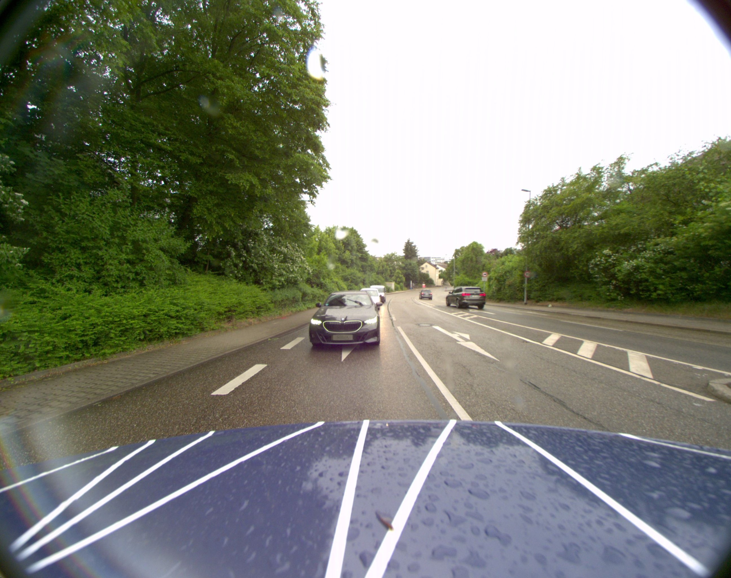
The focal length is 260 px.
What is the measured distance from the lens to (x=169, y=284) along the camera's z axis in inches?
343

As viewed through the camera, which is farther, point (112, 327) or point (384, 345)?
point (384, 345)

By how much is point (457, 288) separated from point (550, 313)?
32732 mm

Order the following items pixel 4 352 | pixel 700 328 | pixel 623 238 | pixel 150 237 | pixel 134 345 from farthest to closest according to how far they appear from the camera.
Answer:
pixel 623 238 > pixel 700 328 > pixel 150 237 > pixel 134 345 > pixel 4 352

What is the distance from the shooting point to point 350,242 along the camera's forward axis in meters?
51.4

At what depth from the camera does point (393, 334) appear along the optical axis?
928 centimetres

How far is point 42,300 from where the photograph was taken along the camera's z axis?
511 cm

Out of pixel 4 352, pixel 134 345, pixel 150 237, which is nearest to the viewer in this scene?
pixel 4 352

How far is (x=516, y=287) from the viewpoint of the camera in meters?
24.8

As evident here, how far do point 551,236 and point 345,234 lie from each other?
3922 cm

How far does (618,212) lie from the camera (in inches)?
604

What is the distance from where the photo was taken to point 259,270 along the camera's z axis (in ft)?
41.8

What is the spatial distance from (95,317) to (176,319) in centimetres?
165

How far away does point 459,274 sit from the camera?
5659 centimetres

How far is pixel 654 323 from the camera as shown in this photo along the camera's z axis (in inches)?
460

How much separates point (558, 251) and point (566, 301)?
3.96 m

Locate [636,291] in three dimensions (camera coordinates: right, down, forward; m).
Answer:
(14.70, 0.01, 13.98)

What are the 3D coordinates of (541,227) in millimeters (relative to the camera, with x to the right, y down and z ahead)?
(12548, -4600, 18488)

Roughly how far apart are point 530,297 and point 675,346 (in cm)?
1739

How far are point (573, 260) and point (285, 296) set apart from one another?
20.4m

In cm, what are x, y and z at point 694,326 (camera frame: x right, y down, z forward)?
(1332, 141, 1043)

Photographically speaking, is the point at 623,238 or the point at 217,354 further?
the point at 623,238

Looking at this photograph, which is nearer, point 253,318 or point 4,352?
point 4,352
